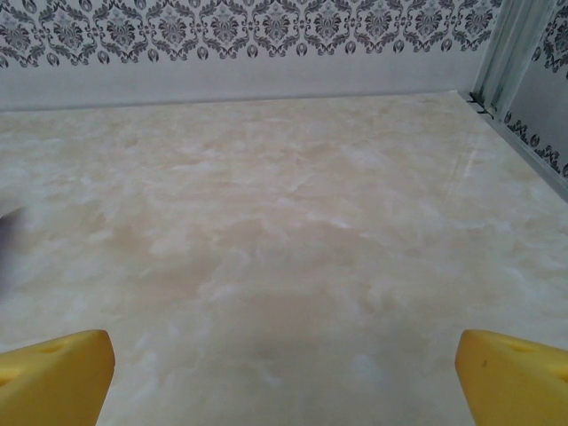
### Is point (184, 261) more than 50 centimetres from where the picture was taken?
Nope.

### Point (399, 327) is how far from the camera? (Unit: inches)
Roughly 7.8 inches.

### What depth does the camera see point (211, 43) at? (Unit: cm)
Roughly 41.3 centimetres.

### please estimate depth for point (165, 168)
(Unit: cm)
Roughly 31.6 centimetres.

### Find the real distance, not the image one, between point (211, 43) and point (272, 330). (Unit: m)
Roughly 0.356 metres.

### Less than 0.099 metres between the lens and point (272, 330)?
Nope.

